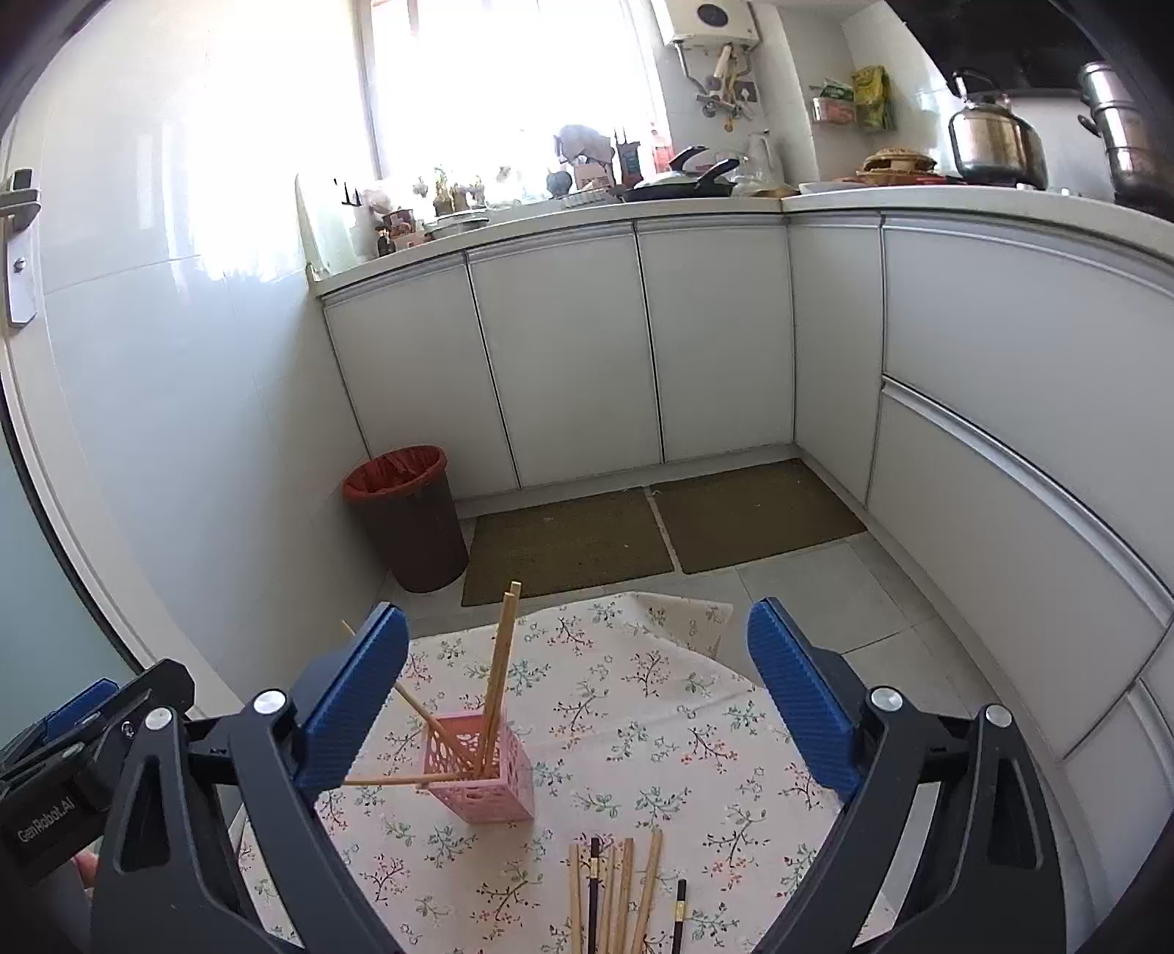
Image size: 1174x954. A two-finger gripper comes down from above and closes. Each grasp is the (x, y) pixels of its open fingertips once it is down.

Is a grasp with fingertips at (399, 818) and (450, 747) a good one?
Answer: Yes

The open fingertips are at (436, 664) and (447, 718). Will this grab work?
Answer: No

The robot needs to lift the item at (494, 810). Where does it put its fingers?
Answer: [[411, 683], [418, 740]]

